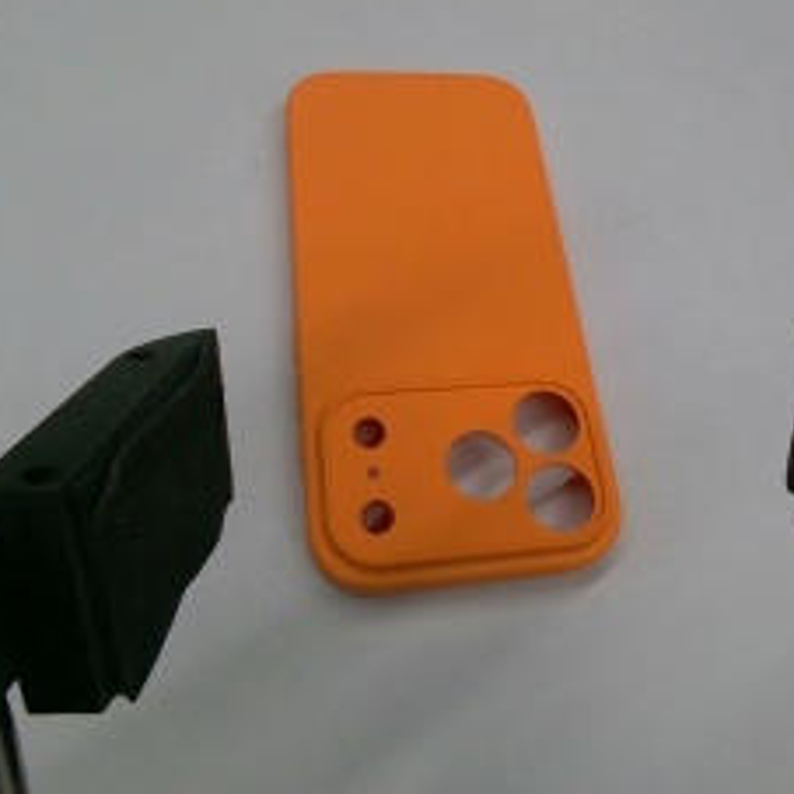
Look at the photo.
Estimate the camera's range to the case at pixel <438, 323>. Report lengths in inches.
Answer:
around 7.8 in
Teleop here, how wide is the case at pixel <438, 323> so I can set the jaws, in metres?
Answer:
around 0.076 m
